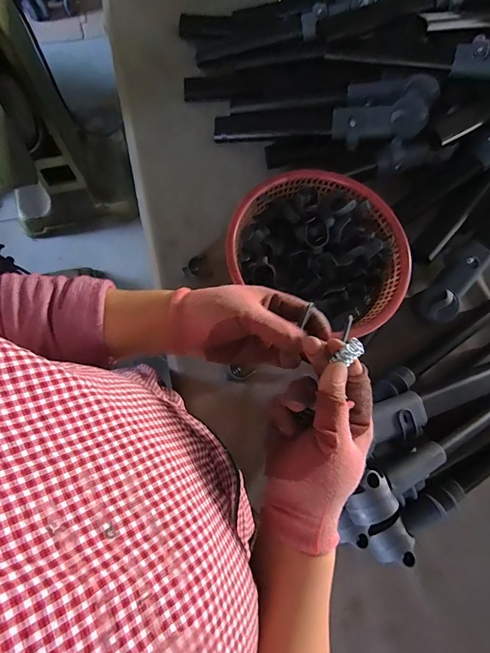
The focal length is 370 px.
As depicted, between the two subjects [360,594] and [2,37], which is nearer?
[360,594]

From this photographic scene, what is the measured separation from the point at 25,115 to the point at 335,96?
814 mm

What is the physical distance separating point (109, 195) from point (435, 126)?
1.179 metres

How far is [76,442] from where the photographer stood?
0.207 meters

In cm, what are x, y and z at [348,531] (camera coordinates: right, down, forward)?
(14.6, 28.9, 53.9)

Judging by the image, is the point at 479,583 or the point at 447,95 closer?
the point at 479,583

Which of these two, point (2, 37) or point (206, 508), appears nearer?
point (206, 508)

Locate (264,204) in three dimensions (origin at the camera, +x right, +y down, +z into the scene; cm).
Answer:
(3.5, -22.1, 66.3)

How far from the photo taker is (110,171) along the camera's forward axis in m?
1.437

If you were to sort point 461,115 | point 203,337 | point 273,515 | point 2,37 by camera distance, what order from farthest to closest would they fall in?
point 2,37 > point 461,115 > point 203,337 > point 273,515

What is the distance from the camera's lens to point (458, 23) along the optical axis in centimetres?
68.5

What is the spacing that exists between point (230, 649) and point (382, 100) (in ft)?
2.722

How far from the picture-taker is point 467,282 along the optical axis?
665 millimetres

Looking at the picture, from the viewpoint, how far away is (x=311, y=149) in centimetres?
72.5

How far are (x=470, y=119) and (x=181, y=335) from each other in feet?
2.264

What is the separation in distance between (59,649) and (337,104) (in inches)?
32.96

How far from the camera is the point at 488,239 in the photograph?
0.680 m

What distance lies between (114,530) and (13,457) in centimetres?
6.3

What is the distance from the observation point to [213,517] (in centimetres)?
25.0

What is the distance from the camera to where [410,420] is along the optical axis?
56.5 cm

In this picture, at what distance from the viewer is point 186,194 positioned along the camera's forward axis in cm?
75.1

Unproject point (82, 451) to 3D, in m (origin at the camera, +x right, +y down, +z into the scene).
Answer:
(-0.090, 0.069, 0.206)

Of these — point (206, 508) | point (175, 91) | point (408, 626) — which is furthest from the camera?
point (175, 91)
